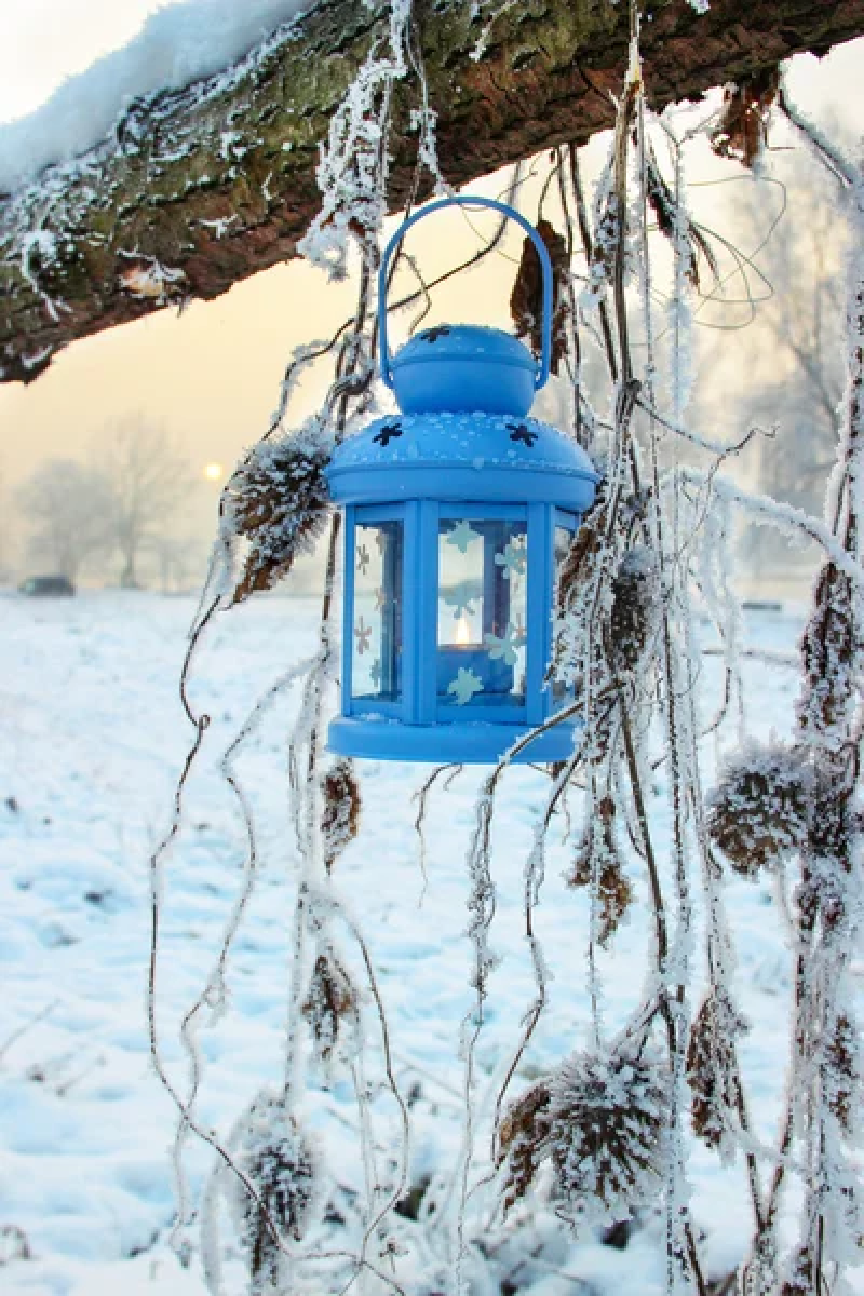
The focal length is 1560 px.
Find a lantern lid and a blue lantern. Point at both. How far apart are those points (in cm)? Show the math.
Lantern lid: pixel (463, 461), depth: about 55.4 cm
Blue lantern: pixel (454, 547), depth: about 58.1 cm
Offset in the image plane: about 2.9 cm
Depth offset = 58.1 - 55.4 = 2.7 cm
Total distance = sqrt(offset in the image plane^2 + depth offset^2) = sqrt(2.9^2 + 2.7^2) = 4.0 cm
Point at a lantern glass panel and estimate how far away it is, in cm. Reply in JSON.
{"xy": [482, 612], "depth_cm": 59.6}
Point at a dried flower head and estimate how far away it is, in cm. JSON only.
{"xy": [275, 1186], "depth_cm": 57.3}
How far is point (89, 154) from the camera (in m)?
0.69
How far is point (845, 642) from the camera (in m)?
0.49
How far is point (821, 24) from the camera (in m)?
0.51
